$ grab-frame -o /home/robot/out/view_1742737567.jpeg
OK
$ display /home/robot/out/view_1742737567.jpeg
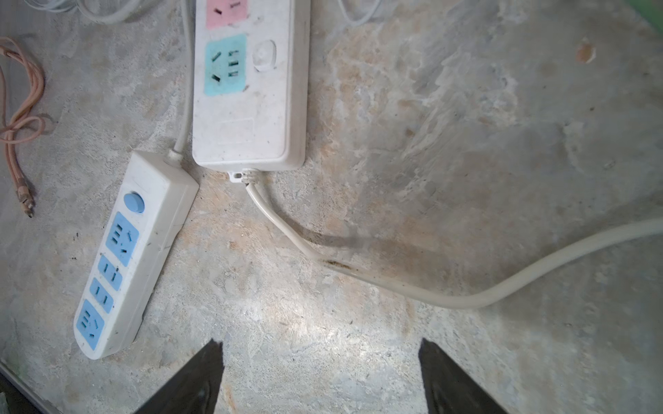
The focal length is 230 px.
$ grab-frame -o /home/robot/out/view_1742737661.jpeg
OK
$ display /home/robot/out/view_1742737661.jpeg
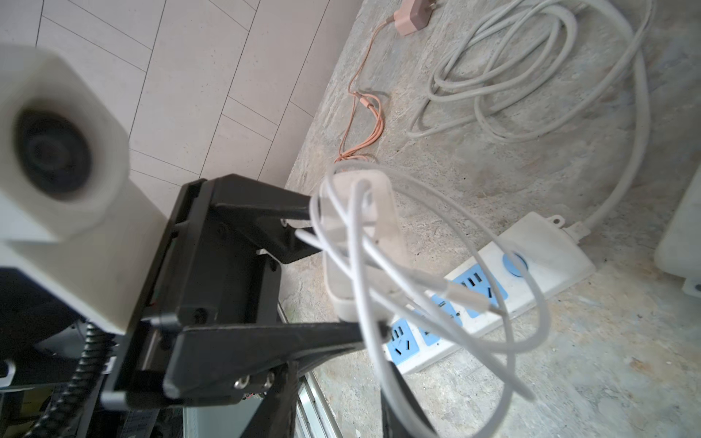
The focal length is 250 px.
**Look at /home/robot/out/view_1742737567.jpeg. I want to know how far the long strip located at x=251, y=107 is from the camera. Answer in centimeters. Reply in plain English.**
It's 15.0 cm away.

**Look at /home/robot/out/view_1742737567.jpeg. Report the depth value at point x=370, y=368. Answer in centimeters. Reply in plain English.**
It's roughly 15.7 cm from the lens.

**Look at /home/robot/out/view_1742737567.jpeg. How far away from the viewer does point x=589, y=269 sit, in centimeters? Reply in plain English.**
It's 11.8 cm away.

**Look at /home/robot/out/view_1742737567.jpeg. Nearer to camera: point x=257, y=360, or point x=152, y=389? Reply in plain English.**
The closer one is point x=257, y=360.

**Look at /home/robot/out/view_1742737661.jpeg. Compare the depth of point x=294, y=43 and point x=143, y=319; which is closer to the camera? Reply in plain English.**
Point x=143, y=319, it seems.

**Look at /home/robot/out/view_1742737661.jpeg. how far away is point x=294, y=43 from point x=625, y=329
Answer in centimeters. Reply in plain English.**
About 65.8 cm.

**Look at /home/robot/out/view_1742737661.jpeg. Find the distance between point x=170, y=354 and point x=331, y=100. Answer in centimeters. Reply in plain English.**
About 52.8 cm, straight-line.

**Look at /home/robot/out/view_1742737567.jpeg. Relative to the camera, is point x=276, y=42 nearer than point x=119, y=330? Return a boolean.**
True

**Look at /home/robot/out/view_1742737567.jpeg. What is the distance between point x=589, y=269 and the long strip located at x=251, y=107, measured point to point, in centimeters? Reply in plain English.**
About 20.6 cm apart.

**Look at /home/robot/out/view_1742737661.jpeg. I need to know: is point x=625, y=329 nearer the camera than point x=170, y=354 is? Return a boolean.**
False

